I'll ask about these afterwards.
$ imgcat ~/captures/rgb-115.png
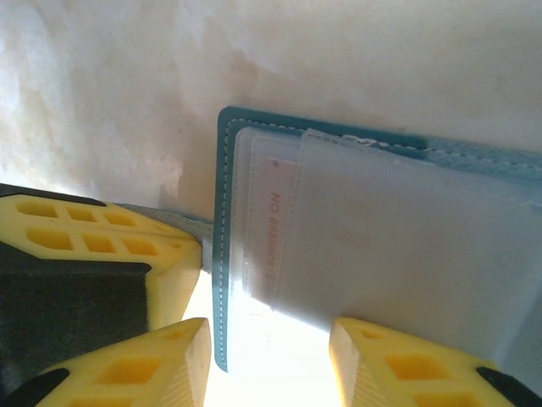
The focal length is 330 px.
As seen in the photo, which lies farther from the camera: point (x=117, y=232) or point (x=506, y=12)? Point (x=117, y=232)
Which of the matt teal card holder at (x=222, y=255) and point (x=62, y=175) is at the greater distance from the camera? Point (x=62, y=175)
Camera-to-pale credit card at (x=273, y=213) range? About 9.2 cm
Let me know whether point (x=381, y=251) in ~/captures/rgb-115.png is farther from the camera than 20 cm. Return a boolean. False
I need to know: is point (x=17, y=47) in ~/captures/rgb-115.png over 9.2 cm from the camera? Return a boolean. True
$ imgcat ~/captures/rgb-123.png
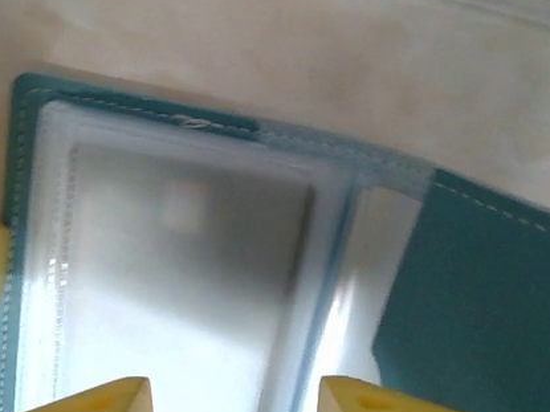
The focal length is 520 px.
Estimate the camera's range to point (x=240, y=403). About 12.6 cm
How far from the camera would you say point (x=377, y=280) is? About 11.9 cm
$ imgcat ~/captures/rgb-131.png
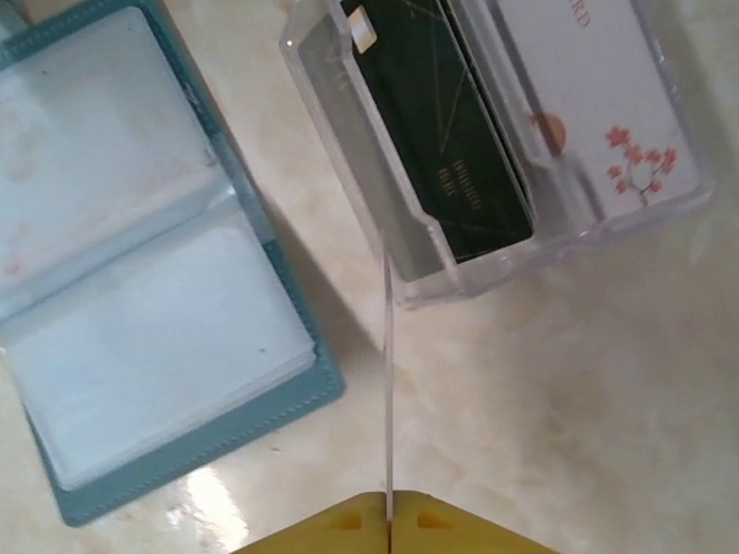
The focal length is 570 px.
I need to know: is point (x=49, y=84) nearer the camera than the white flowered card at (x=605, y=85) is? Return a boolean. False
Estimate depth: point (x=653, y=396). About 20.3 cm
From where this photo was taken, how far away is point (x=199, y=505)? About 20.8 cm
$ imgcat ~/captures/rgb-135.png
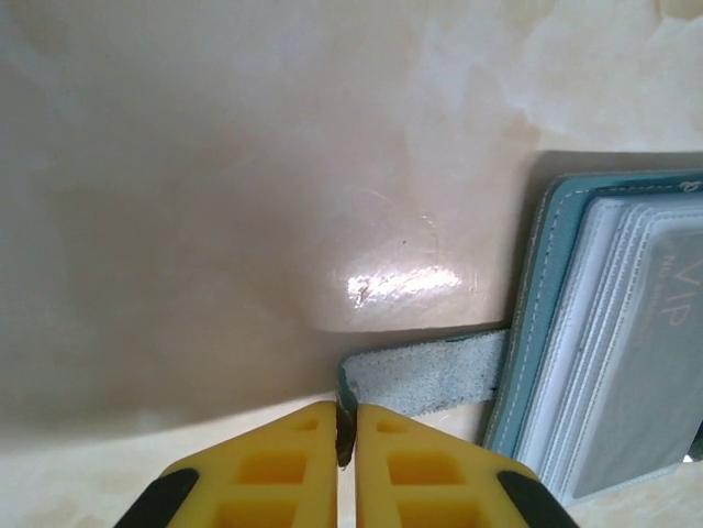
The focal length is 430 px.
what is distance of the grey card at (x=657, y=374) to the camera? About 11.5 cm
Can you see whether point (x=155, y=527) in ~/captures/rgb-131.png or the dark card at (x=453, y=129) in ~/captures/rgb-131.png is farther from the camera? Point (x=155, y=527) in ~/captures/rgb-131.png
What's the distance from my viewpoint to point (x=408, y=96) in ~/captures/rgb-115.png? About 7.4 cm
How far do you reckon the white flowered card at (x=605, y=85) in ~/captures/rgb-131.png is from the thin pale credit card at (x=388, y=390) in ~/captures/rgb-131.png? About 12.0 cm
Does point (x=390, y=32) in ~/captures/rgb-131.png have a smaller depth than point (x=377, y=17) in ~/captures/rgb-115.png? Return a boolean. False
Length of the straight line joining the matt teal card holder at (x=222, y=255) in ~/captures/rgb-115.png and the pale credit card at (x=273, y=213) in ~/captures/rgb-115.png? About 2.9 cm
